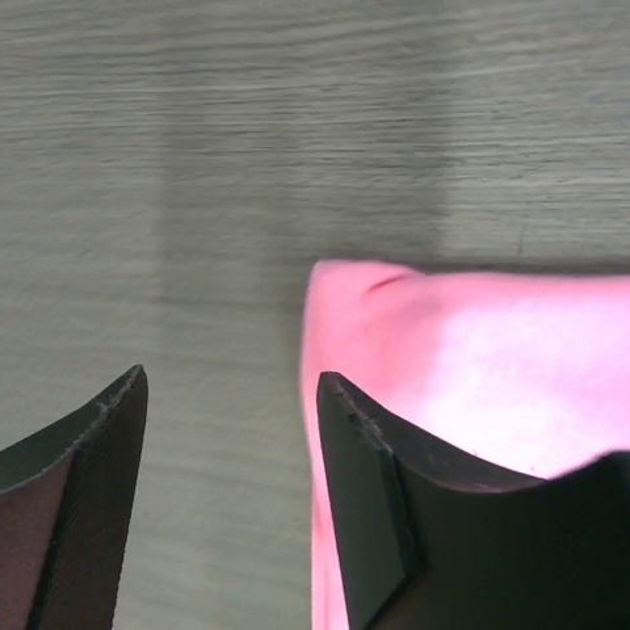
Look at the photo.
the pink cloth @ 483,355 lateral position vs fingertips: 0.09 m right
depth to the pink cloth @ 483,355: 0.18 m
